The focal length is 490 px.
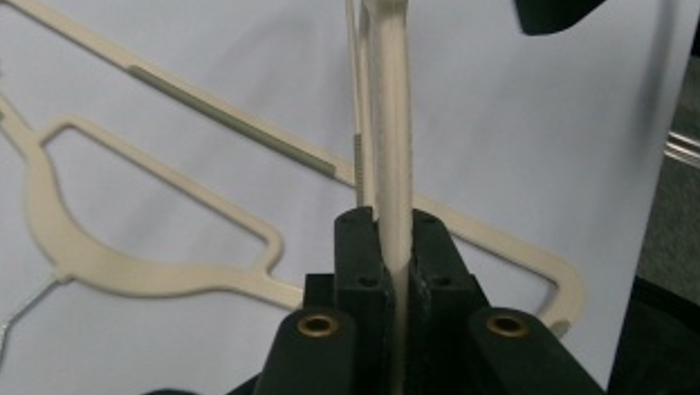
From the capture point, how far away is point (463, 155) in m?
0.275

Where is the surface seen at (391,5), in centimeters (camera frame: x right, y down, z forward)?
(0.7, -3.2, 8.4)

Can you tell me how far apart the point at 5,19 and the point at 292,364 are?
1.200 ft

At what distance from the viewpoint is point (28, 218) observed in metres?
0.232

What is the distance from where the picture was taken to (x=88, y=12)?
32.8cm

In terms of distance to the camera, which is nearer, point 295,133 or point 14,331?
point 14,331

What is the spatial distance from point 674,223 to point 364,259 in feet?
3.818

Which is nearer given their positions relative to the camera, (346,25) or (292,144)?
(292,144)

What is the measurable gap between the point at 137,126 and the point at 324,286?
223 mm

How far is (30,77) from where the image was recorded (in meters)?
0.290

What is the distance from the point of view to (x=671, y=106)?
1.016 ft

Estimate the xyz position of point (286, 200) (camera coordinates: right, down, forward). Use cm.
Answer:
(-3.3, 0.2, 25.0)

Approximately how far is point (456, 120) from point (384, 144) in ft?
0.706

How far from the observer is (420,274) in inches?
3.30

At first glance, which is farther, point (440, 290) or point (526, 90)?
point (526, 90)

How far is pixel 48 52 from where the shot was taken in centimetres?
30.3

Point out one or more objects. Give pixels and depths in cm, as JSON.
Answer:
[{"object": "sheet", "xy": [142, 250], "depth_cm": 22.8}]

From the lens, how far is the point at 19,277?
0.706 ft
